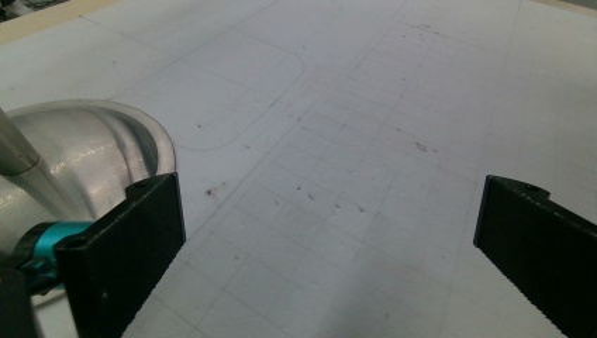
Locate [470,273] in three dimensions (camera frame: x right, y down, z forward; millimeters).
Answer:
(91, 55, 160)

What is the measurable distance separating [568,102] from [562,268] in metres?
0.29

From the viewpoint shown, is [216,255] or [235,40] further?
[235,40]

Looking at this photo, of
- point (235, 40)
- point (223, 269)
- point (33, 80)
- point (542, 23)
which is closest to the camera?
point (223, 269)

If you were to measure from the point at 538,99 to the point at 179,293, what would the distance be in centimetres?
32.5

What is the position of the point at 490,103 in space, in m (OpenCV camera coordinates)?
(0.167, -0.057, 0.264)

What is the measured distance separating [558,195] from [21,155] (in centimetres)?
31.7

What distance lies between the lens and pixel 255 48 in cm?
29.1

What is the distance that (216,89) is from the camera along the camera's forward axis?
0.24 meters

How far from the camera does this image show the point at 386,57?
11.99 inches

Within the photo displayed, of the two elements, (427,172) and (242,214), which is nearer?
(242,214)

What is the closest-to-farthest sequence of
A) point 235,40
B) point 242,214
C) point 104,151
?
point 242,214, point 104,151, point 235,40

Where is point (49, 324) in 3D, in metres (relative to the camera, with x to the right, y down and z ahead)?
(-0.092, 0.058, 0.113)

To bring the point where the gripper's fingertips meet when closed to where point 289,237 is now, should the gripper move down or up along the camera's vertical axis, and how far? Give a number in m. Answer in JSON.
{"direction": "down", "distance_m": 0.029}

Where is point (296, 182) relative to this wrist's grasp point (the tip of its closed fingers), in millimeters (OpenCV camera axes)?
(-11, 1, 76)

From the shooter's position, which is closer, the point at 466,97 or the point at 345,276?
the point at 345,276

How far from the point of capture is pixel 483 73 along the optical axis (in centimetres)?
29.6

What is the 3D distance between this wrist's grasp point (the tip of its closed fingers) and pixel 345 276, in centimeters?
6.3

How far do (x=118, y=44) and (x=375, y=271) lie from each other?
28.8 cm

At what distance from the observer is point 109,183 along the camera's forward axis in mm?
177

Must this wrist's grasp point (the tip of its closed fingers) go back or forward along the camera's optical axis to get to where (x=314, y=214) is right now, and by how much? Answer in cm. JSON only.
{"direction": "forward", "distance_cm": 6.2}

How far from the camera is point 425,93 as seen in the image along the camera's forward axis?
0.872 feet

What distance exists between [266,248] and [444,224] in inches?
4.10

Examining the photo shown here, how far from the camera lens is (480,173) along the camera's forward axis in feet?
0.68

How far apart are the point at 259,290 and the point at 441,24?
0.37m

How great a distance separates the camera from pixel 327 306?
0.14 metres

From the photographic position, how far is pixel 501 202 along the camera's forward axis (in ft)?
0.27
